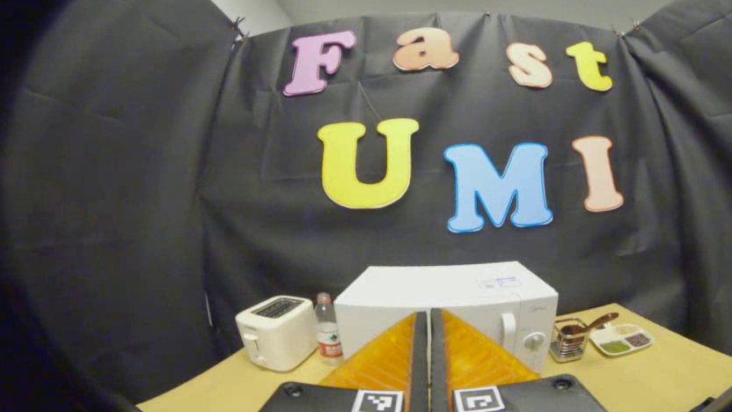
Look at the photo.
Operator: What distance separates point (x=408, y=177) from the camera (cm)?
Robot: 90.4 centimetres
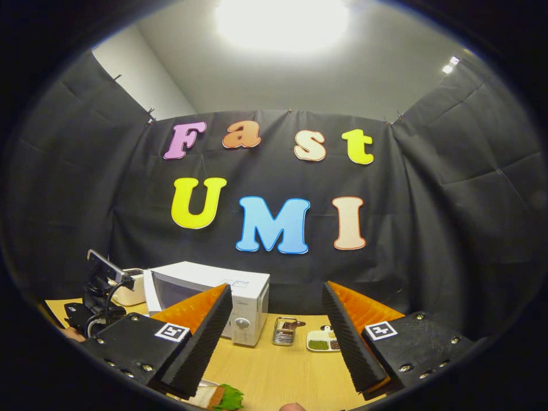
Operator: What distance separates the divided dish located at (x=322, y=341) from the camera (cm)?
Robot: 43.7 centimetres
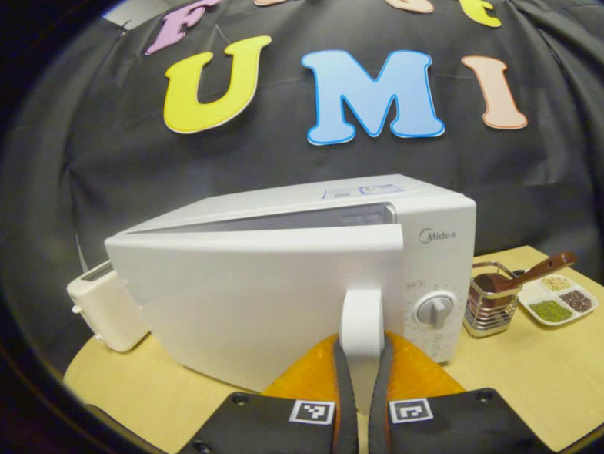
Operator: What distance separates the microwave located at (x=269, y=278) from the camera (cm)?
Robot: 13.9 centimetres
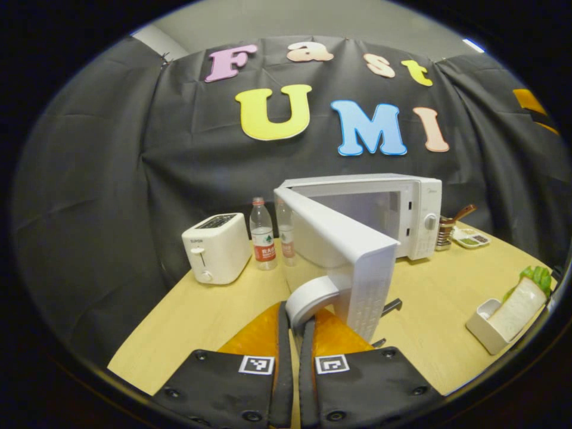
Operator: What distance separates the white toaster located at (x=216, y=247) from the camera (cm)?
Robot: 47.0 centimetres
